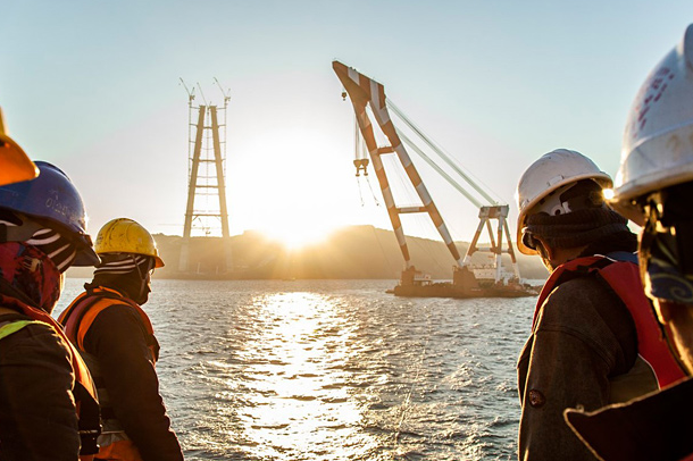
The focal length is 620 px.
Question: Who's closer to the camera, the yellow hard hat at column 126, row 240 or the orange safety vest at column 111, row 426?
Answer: the orange safety vest

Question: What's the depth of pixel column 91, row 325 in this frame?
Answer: 189 centimetres

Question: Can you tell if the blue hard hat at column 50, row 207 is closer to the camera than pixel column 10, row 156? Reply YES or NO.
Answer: NO

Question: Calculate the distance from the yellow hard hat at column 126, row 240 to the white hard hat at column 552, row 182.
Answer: 142 centimetres

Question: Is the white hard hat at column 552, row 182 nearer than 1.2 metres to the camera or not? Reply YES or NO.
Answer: NO

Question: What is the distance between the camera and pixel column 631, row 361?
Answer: 137 centimetres

